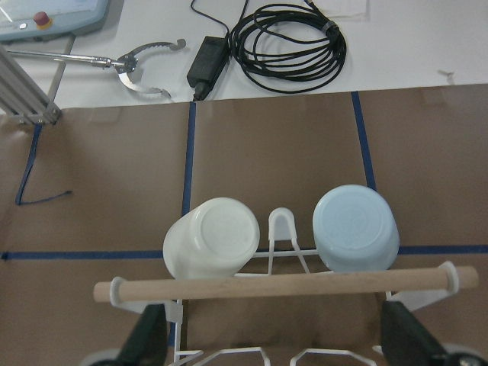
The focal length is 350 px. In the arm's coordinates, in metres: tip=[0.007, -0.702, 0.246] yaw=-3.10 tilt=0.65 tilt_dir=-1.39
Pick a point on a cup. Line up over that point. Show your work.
Cup: pixel (210, 243)
Going straight down, the gripper lands at: (285, 355)
Offset right in the picture ≈ -0.048 m
Offset up in the picture ≈ 0.068 m
Picture right, in the arm's axes = (cos(yaw), sin(yaw)) = (cos(-3.10), sin(-3.10)) = (-0.999, -0.042)
Picture up, in the arm's axes = (-sin(yaw), cos(yaw)) = (0.042, -0.999)
Move = offset right × picture right + offset up × picture up = -0.048 × (-0.999, -0.042) + 0.068 × (0.042, -0.999) = (0.051, -0.066) m
New position = tip + move = (0.007, -0.702) + (0.051, -0.066) = (0.058, -0.768) m
Length of the move = √(0.051² + (-0.066)²) = 0.083 m
Lined up before moving (within 0.02 m)? 0.083 ≥ 0.02, so no
